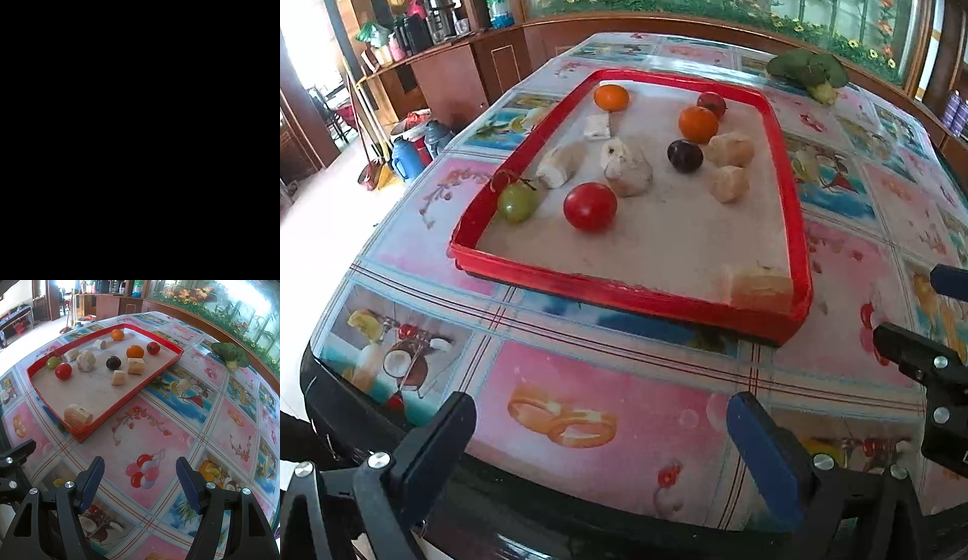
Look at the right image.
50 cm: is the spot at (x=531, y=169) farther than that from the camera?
No.

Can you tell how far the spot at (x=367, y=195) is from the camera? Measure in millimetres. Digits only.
1507

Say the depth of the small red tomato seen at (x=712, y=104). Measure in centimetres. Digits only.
26.7

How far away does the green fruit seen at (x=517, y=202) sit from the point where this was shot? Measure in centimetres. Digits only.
19.2

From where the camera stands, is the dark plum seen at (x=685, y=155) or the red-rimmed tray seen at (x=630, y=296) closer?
red-rimmed tray

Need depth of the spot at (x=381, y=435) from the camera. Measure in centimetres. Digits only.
11.3

